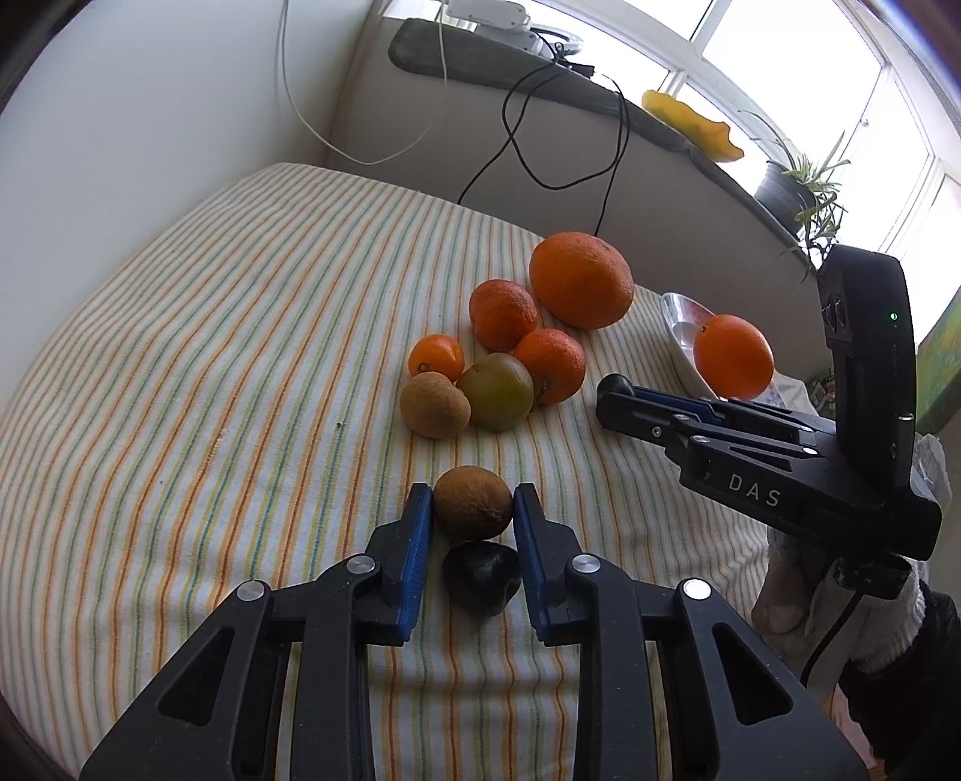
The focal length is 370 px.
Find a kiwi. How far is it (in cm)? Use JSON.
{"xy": [435, 410], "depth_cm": 13.3}
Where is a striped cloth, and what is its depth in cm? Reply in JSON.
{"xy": [205, 432], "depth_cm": 10.7}
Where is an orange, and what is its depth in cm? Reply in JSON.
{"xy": [582, 277], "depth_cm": 20.1}
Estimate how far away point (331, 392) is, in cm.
13.9
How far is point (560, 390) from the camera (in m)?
0.170
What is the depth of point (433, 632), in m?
0.097
